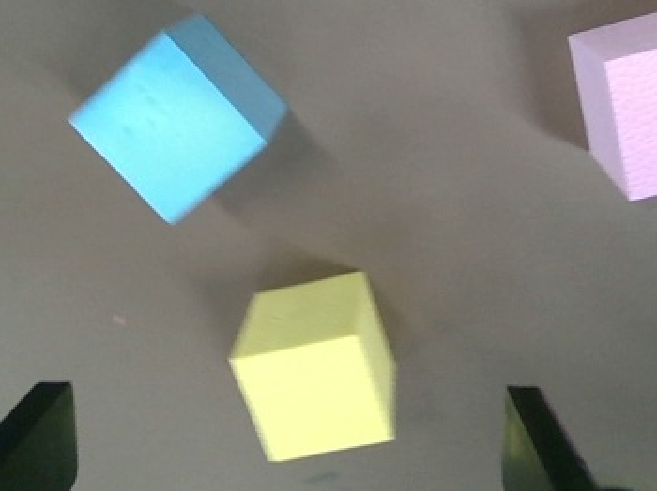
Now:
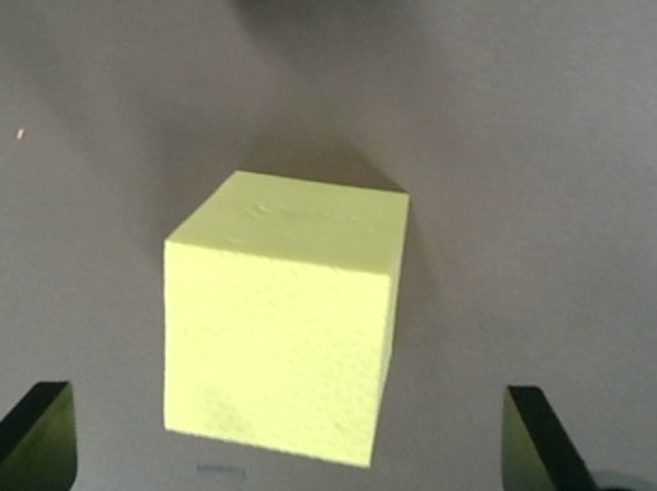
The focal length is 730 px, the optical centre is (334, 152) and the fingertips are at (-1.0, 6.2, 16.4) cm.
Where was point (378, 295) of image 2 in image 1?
[355, 347]
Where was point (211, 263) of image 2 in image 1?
[260, 362]
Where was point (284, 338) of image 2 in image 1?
[316, 388]
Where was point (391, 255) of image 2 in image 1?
[356, 319]
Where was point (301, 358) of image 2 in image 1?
[330, 395]
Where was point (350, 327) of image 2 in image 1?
[348, 368]
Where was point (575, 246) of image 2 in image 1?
[473, 264]
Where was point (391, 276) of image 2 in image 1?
[359, 333]
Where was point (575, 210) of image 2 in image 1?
[464, 244]
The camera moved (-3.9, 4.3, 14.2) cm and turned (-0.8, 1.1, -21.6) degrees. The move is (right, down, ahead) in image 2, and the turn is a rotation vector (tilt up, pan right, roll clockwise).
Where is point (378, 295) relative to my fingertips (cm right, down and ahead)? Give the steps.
Match in image 1: (355, 347)
Lens distortion: small
With the camera's turn undone = (355, 347) rotated by (0.8, -1.1, 21.6) degrees = (270, 328)
Parallax in x = 270 - 378 = -108 px
Pixels from centre = 270 - 334 = -64 px
Depth = (focal length · move right - pixels from centre · move ahead) / parallax = (730 · (-3.9) - (-64) · 14.2) / (-108) = (-2847 - (-908.8)) / (-108) = -1938.2 / (-108) = 17.9 cm
Right of the camera = (x - centre x) · depth / focal length = (378 - 334) · 17.9 / 730 = 1.1 cm
Down from the camera = (y - centre y) · depth / focal length = (295 - 152) · 17.9 / 730 = 3.5 cm
Offset = (right, down, depth) - fingertips = (1.1, 3.5, 17.9) - (-1.0, 6.2, 16.4) = (2.1, -2.7, 1.5) cm
Between the fingers? no
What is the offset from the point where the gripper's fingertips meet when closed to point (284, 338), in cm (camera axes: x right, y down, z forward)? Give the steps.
Match in image 1: (316, 388)
Lens distortion: small
With the camera's turn undone = (316, 388) rotated by (0.8, -1.1, 21.6) degrees = (219, 352)
Parallax in x = 219 - 284 = -65 px
Pixels from centre = 219 - 334 = -115 px
Depth = (focal length · move right - pixels from centre · move ahead) / parallax = (730 · (-3.9) - (-115) · 14.2) / (-65) = (-2847 - (-1633)) / (-65) = -1214 / (-65) = 18.7 cm
Right of the camera = (x - centre x) · depth / focal length = (284 - 334) · 18.7 / 730 = -1.3 cm
Down from the camera = (y - centre y) · depth / focal length = (338 - 152) · 18.7 / 730 = 4.8 cm
Offset = (right, down, depth) - fingertips = (-1.3, 4.8, 18.7) - (-1.0, 6.2, 16.4) = (-0.3, -1.4, 2.3) cm
Between the fingers? no
